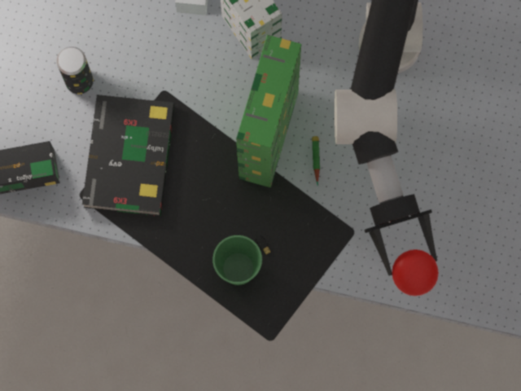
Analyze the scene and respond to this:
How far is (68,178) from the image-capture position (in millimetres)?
3022

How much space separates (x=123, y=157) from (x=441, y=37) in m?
0.635

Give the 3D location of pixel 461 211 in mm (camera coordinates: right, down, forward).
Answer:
(368, 29, 3005)

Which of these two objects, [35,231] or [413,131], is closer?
[413,131]

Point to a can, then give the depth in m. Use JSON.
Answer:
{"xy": [75, 70], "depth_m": 2.927}

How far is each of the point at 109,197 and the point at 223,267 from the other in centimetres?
24.2

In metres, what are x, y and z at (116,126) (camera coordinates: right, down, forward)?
(-0.264, -0.126, 3.013)

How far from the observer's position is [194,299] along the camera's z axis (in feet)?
11.986

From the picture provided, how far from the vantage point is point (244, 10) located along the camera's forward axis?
2.923 m

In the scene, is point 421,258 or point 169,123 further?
point 169,123

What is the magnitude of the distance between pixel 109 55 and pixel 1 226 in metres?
0.762

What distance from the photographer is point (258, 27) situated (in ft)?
9.568

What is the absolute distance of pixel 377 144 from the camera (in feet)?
8.589

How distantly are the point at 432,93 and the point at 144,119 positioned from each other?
535 millimetres

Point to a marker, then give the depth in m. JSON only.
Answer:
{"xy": [316, 157], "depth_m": 3.015}

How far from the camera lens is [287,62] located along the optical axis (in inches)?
108.47

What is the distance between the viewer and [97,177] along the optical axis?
2.992 meters

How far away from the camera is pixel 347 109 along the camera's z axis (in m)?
2.613

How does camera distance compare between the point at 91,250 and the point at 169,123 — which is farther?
the point at 91,250
